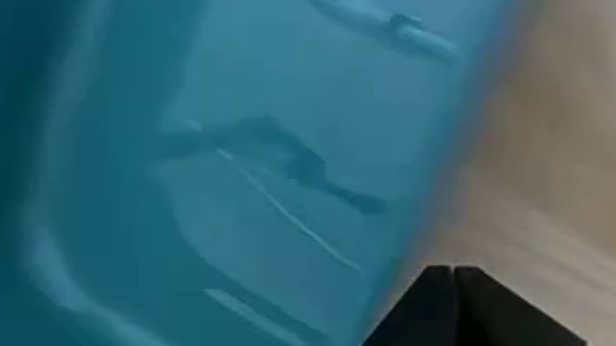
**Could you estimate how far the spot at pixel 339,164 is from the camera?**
Looks like 15.8 centimeters.

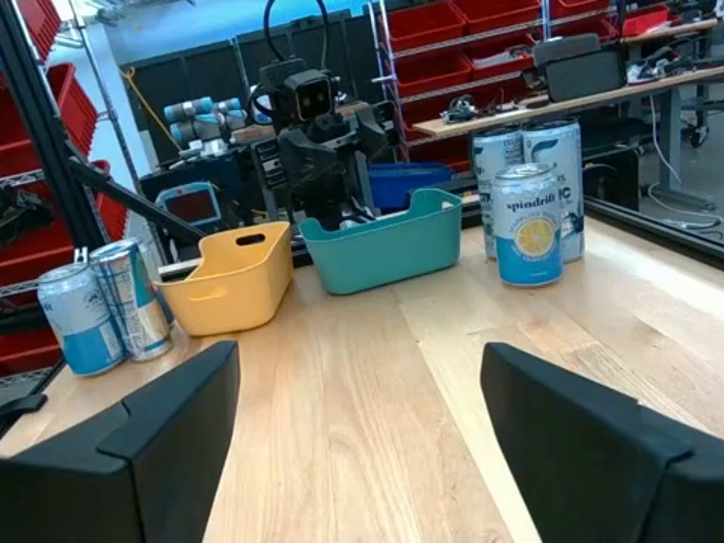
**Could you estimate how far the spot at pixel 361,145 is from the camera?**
Looks like 57.0 centimeters.

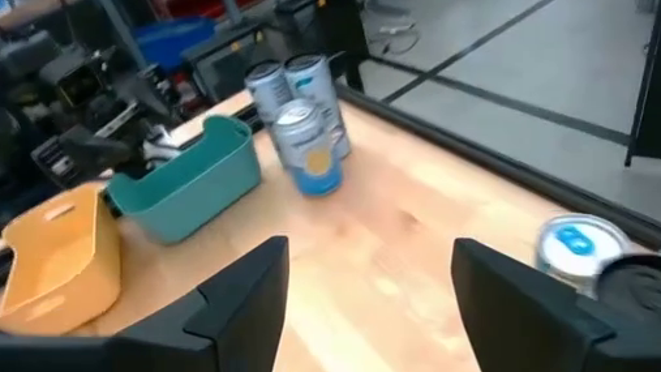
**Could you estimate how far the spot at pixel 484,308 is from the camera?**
Looks like 8.8 centimeters.

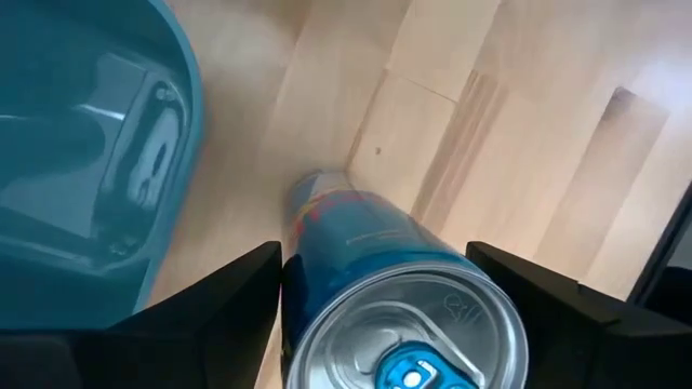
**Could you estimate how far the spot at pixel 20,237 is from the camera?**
Looks like 17.0 centimeters.

